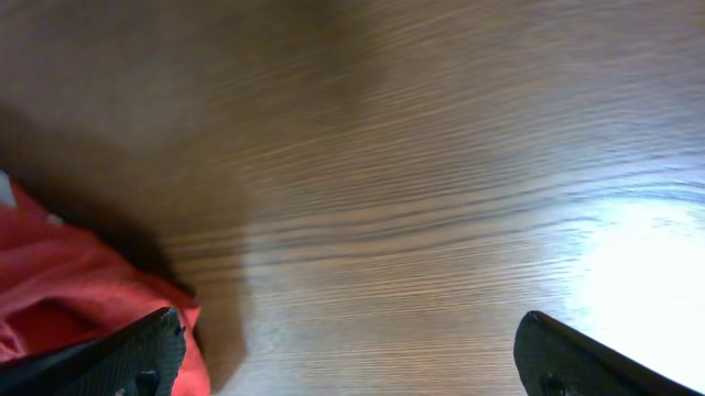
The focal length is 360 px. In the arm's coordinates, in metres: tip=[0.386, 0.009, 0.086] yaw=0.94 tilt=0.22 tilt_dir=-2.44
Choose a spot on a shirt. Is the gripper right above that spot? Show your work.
Shirt: pixel (66, 293)
Where the gripper would land: (390, 197)
Offset right in the image: about -0.170 m
Offset up in the image: about -0.054 m
Image right, in the arm's axes = (cos(yaw), sin(yaw)) = (cos(0.94), sin(0.94)) = (0.590, 0.808)
Image up, in the arm's axes = (-sin(yaw), cos(yaw)) = (-0.808, 0.590)
Move = offset right * image right + offset up * image up = -0.170 * (0.590, 0.808) + (-0.054) * (-0.808, 0.590) = (-0.057, -0.169) m
Goal = tip + move = (0.386, 0.009) + (-0.057, -0.169) = (0.329, -0.160) m
Distance to move = sqrt((-0.057)^2 + (-0.169)^2) = 0.178 m
Lined up (within 0.02 m)? 0.178 >= 0.02, so no
